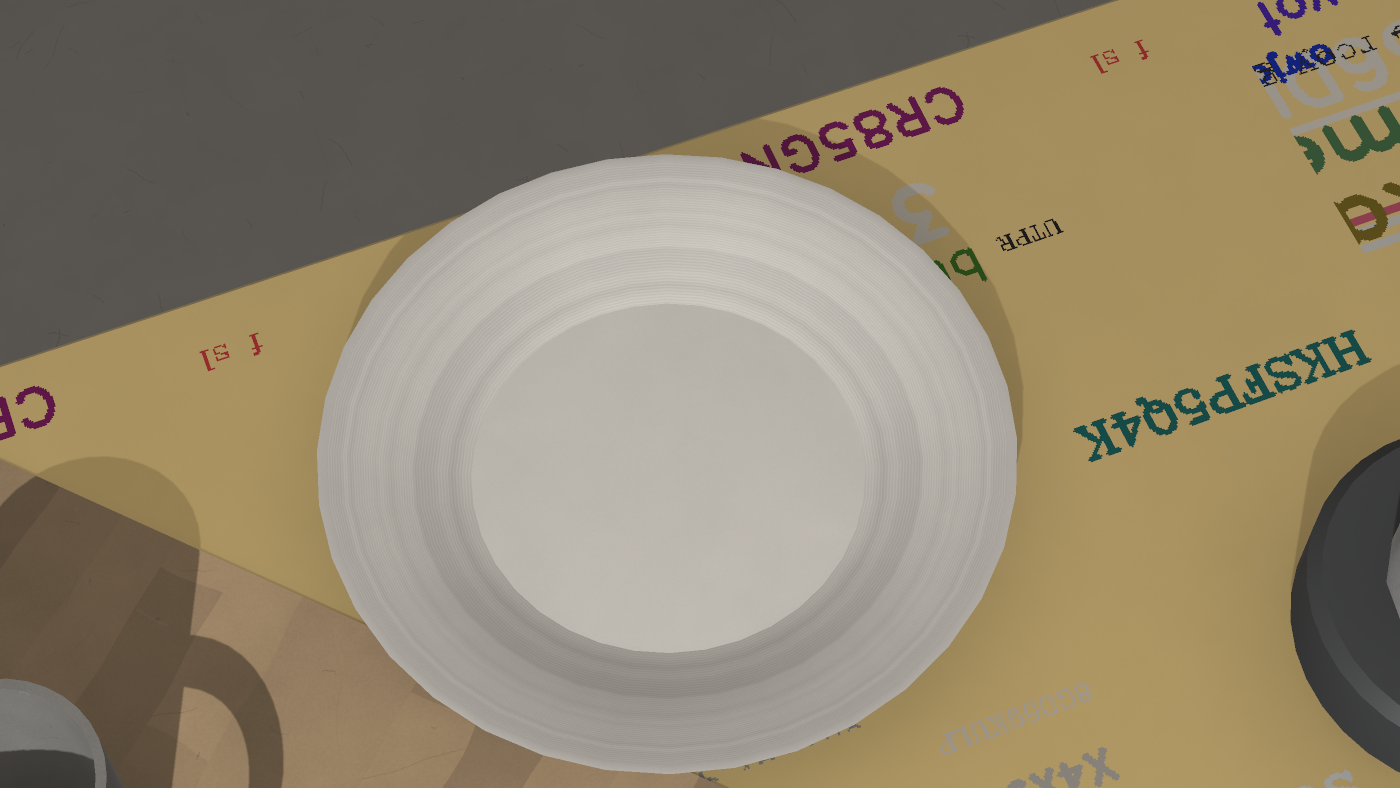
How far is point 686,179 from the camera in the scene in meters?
0.912

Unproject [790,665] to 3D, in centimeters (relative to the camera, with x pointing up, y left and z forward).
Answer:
(-8.3, -2.8, 83.7)

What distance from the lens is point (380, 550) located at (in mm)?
850

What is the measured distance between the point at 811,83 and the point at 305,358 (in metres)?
1.130

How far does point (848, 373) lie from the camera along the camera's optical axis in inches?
35.12

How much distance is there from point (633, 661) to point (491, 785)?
0.189ft

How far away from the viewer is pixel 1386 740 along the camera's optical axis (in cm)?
81.5

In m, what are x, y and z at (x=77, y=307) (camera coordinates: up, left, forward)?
(0.060, 0.432, 1.905)

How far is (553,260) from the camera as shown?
90.7 cm

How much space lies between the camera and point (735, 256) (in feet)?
2.982

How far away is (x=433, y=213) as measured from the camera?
6.368ft

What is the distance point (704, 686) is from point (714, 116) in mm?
1180

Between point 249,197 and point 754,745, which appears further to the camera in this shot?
point 249,197

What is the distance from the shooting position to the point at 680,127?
77.76 inches

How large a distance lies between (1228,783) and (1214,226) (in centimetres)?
20.0

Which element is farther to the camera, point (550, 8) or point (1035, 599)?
point (550, 8)

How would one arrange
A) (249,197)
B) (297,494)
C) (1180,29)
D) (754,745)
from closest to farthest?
(754,745) < (297,494) < (1180,29) < (249,197)

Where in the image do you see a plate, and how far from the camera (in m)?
[667, 464], 0.878 m
